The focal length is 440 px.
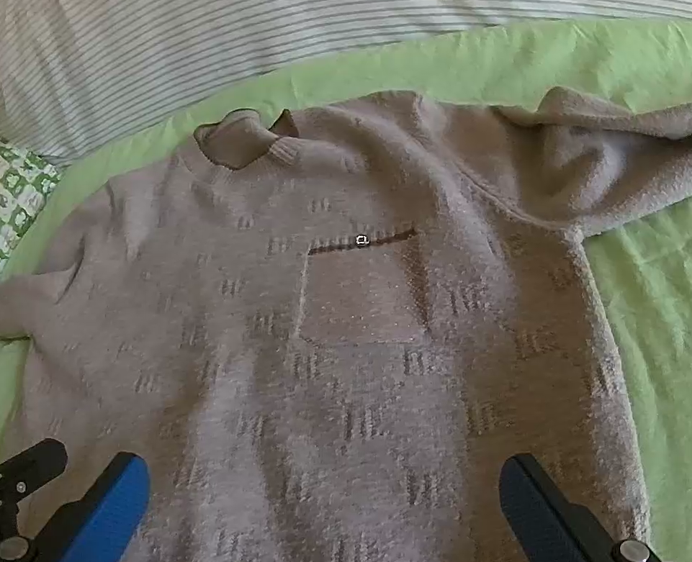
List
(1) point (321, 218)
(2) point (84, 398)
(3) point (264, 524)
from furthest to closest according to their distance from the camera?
1. (1) point (321, 218)
2. (2) point (84, 398)
3. (3) point (264, 524)

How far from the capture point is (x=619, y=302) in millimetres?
196

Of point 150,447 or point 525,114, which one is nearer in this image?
point 150,447

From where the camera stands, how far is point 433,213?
0.257 meters

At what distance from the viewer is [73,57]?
411mm

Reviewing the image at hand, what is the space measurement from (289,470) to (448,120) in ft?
0.877

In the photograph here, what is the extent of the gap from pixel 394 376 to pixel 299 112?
0.244m

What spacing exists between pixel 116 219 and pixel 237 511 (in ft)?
0.806

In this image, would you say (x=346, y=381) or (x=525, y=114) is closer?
(x=346, y=381)

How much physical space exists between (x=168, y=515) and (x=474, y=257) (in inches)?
8.02

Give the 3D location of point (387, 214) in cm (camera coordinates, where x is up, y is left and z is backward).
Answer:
(4.2, -2.6, -27.8)

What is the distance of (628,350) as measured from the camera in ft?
0.586

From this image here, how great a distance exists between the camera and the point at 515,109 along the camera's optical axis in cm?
28.1

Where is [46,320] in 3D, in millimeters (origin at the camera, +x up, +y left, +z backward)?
(-22, 215, -266)

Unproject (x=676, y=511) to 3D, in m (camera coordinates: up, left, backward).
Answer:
(-0.087, -0.138, -0.126)

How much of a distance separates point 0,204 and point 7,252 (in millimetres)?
73

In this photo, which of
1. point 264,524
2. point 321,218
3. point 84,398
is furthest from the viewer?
point 321,218

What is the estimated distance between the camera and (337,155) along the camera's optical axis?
31.9 centimetres

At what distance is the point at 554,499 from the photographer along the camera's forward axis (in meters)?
0.079

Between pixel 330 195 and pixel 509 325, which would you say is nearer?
pixel 509 325

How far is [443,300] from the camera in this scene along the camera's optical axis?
0.732 ft

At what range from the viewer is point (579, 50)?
1.052 feet

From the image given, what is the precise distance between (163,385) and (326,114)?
0.239m
